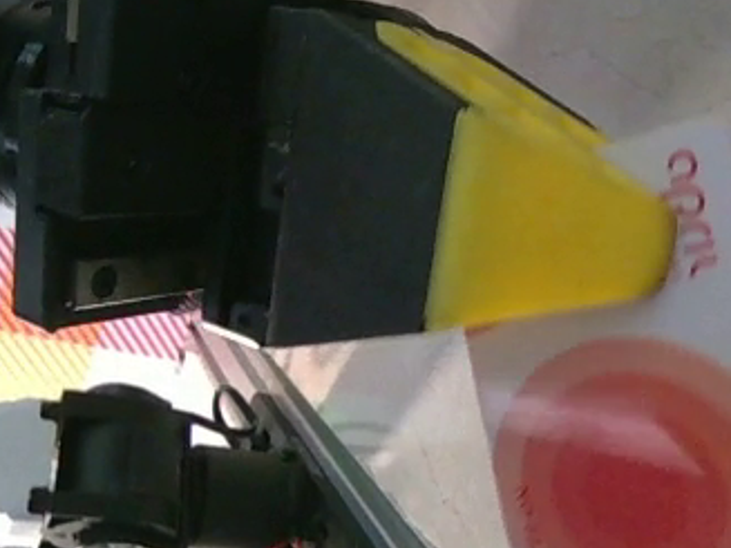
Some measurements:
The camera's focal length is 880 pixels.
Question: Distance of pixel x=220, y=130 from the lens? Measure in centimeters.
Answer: 16 centimeters.

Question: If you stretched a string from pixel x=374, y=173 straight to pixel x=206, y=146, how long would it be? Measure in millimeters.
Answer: It's about 37 millimeters.

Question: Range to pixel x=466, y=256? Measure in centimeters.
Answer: Somewhere near 13 centimeters.

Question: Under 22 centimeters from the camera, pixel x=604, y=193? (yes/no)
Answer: yes

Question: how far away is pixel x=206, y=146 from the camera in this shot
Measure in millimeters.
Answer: That's 160 millimeters.

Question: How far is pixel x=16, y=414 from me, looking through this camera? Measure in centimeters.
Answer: Its depth is about 44 centimeters.

